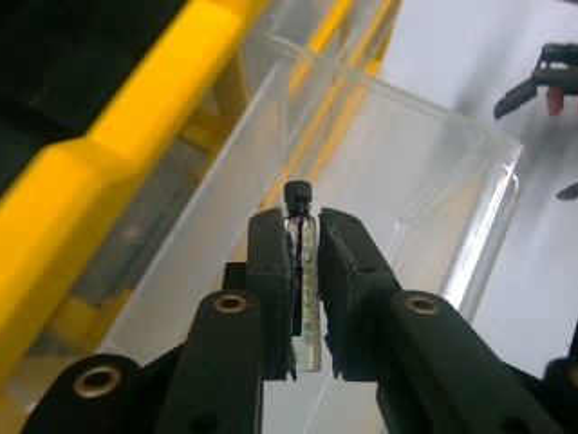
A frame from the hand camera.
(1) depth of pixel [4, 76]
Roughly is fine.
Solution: The camera is separated from pixel [4, 76] by 10cm.
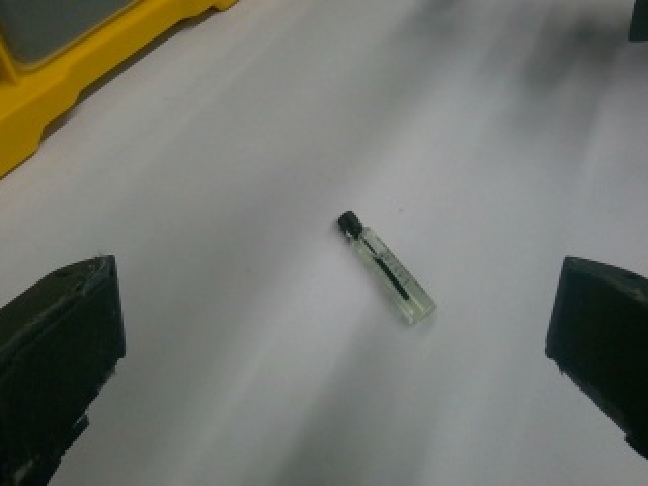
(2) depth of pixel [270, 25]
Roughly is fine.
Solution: The camera is separated from pixel [270, 25] by 26cm.
